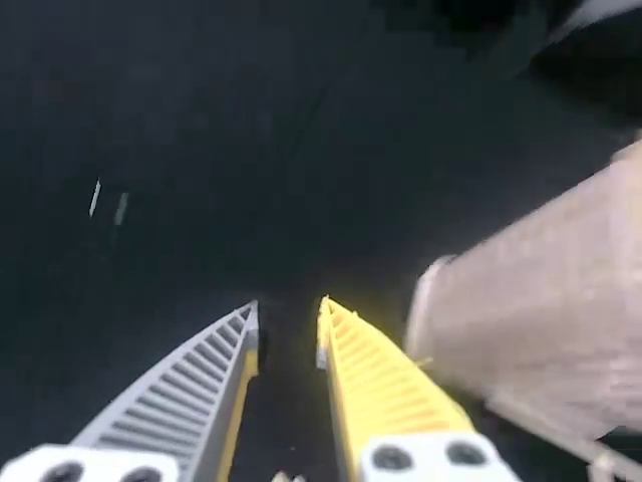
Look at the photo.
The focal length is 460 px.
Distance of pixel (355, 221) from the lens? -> roughly 26.2 cm
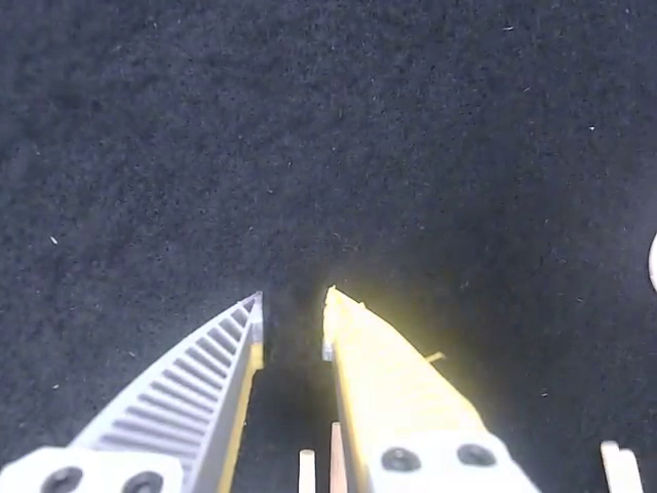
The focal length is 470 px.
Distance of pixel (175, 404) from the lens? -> roughly 8.5 cm
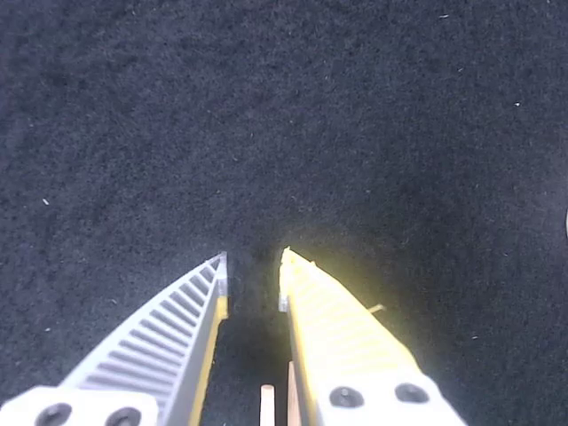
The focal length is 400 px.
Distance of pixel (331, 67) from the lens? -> roughly 15.4 cm
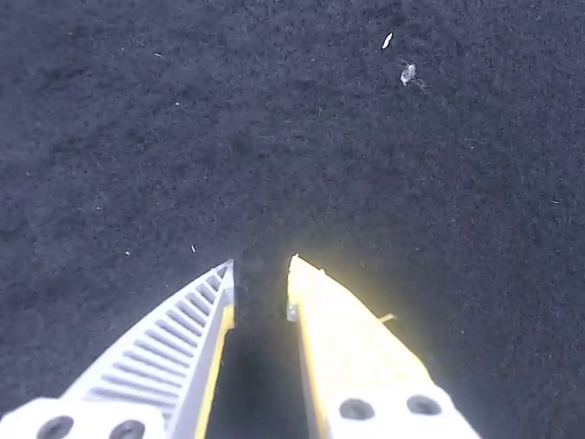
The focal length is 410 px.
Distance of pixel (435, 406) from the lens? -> roughly 7.5 cm
